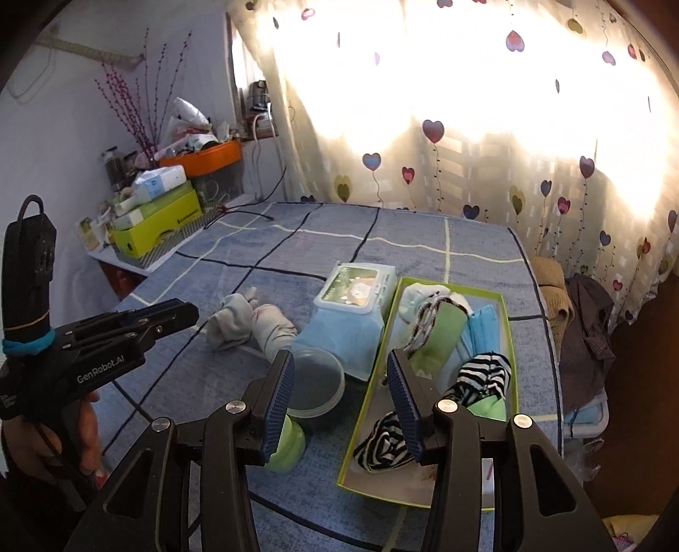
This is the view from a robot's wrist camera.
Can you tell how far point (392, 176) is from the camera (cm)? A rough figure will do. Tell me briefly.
The distance between the lens and point (392, 176) is 62 centimeters.
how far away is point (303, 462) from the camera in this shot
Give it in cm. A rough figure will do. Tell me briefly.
Along the camera's viewing axis, point (303, 462) is 21 centimeters out.
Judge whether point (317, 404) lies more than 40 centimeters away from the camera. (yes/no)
No
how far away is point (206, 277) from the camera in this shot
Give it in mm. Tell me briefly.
The range from the camera to point (206, 277) is 459 millimeters.
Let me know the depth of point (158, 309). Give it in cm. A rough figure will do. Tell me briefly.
The z-distance from the camera to point (158, 309) is 17 centimeters.
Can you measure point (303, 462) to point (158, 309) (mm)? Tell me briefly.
The distance separating point (303, 462) and point (158, 309) is roughly 189 millimeters.
